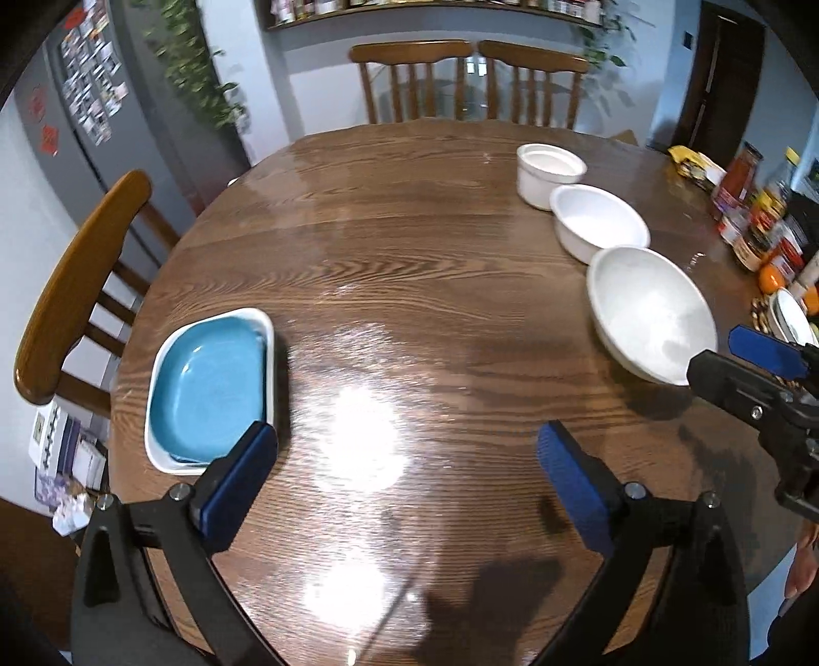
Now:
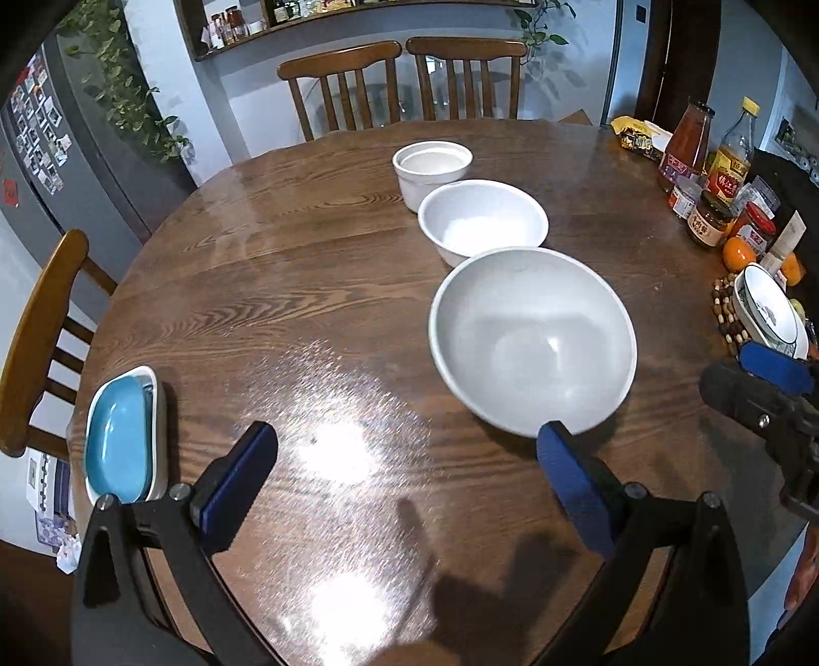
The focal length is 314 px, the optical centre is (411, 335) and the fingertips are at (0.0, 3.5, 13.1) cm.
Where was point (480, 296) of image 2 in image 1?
[604, 283]
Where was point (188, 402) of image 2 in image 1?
[301, 352]
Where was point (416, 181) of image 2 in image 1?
[541, 177]
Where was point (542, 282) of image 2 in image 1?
[647, 278]
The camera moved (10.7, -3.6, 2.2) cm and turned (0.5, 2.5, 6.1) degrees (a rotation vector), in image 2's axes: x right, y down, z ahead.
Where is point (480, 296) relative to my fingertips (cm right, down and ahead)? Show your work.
In image 1: (604, 283)
Lens distortion: too large to triangulate
Estimated depth ≈ 22.5 cm
Right of the camera ≈ 5.1 cm
Down from the camera ≈ -2.8 cm
From the fingertips = (right, down, depth) - fingertips = (5.1, -2.8, 22.5) - (0.0, 3.5, 13.1) = (5.1, -6.3, 9.4) cm
Between the fingers? no
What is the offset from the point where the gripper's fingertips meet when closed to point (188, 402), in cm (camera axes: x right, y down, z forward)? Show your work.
In image 1: (301, 352)
Lens distortion: too large to triangulate
Estimated depth ≈ 23.6 cm
Right of the camera ≈ -20.9 cm
Down from the camera ≈ 6.3 cm
From the fingertips = (right, down, depth) - fingertips = (-20.9, 6.3, 23.6) - (0.0, 3.5, 13.1) = (-20.9, 2.8, 10.5) cm
Between the fingers? no
